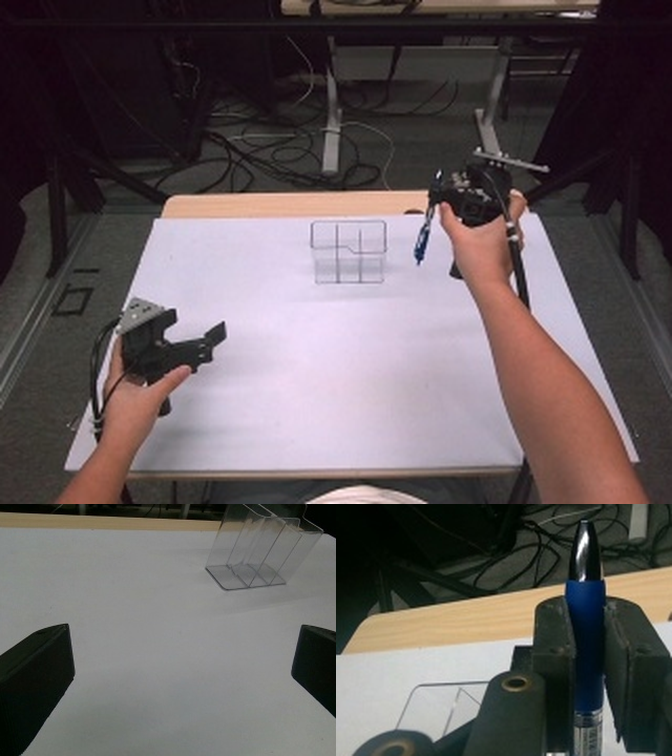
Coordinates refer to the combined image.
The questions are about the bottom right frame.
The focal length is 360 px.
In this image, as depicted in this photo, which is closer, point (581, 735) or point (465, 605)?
point (581, 735)

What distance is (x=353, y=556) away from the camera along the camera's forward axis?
1507mm

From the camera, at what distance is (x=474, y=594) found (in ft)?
5.148

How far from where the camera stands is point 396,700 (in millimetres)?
474

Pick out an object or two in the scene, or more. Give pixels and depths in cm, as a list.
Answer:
- pen (585, 625): 9.5 cm

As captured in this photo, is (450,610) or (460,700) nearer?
(460,700)

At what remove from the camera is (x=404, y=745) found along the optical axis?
2.37 inches

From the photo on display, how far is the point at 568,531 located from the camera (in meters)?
1.597

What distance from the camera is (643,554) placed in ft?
4.235

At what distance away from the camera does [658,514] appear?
138.4 centimetres

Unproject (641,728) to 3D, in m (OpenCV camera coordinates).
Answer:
(0.029, 0.021, 0.074)

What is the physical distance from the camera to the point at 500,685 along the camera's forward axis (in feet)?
0.233

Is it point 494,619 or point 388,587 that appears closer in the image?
point 494,619

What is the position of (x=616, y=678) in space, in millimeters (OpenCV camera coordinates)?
(26, 11, 80)

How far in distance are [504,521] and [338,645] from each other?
34.95 inches

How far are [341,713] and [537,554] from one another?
1227 millimetres

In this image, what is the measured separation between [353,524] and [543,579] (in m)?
0.743

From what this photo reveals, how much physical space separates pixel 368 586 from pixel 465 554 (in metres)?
0.444
